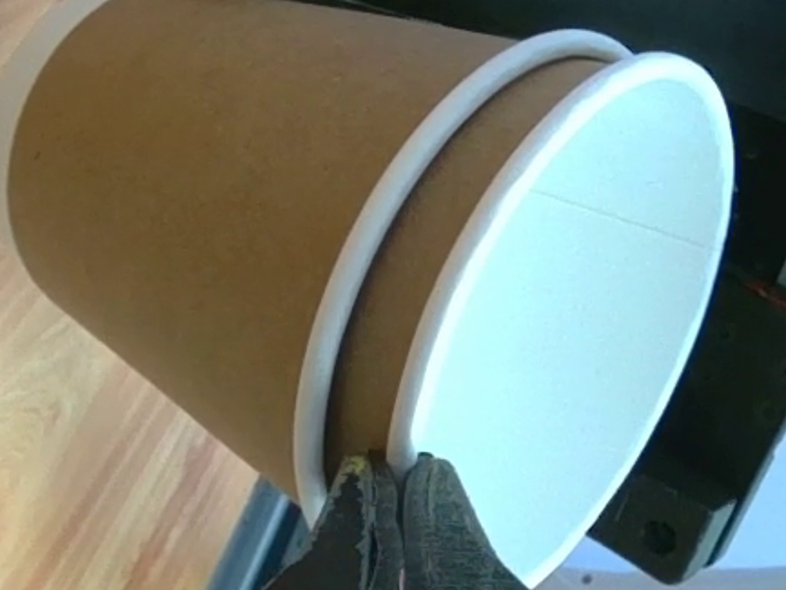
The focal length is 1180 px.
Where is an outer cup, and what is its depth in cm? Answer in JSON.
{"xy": [371, 215], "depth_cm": 14.3}
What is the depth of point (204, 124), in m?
0.165
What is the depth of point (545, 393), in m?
0.201
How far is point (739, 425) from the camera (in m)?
0.236
